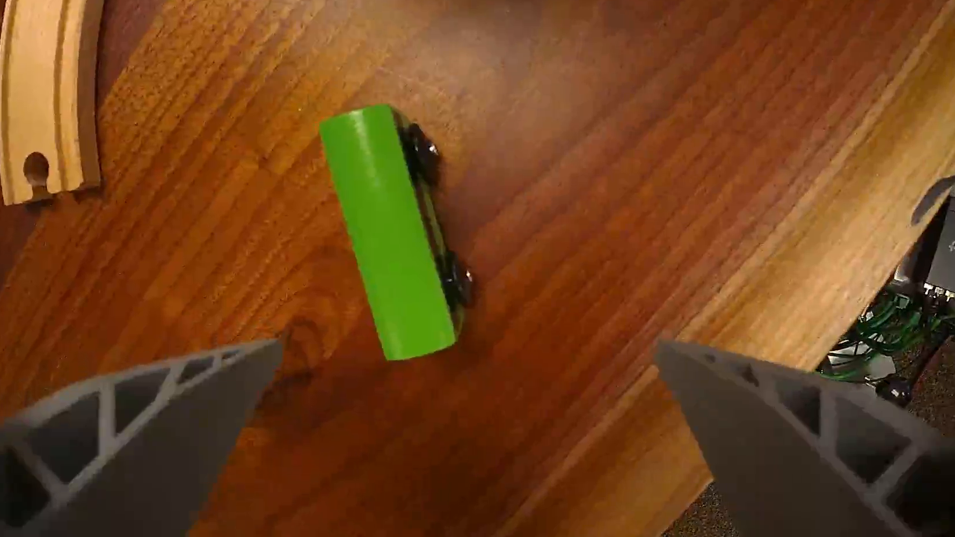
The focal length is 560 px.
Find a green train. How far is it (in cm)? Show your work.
Position in the image: (387, 232)
Opposite edges: (367, 106), (439, 351)
Size in the image = sqrt((439 - 367)**2 + (351 - 106)**2) = 255 px
Real size ~ 7.0 cm
Distance = focal length * real size / size in the image = 560 * 7.0 / 255 = 15.4 cm
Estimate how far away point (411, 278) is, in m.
0.155
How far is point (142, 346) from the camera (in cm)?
20.2
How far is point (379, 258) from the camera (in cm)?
15.5
